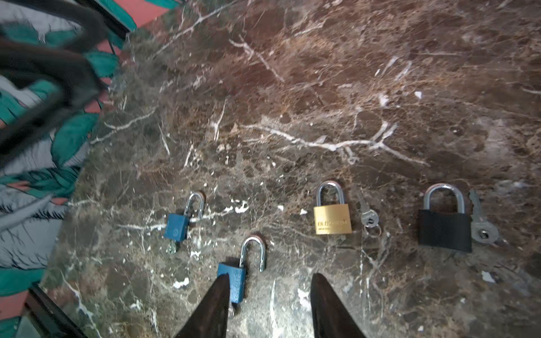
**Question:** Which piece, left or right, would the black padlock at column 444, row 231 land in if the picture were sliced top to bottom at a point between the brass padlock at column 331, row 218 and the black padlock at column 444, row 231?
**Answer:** right

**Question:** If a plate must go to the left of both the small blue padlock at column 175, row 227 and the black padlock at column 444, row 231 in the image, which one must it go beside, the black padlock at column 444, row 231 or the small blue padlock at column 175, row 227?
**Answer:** the small blue padlock

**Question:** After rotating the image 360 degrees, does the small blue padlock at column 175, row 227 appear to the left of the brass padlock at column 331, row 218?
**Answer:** yes

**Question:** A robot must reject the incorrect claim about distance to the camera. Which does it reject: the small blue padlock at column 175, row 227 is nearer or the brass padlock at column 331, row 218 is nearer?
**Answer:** the small blue padlock is nearer

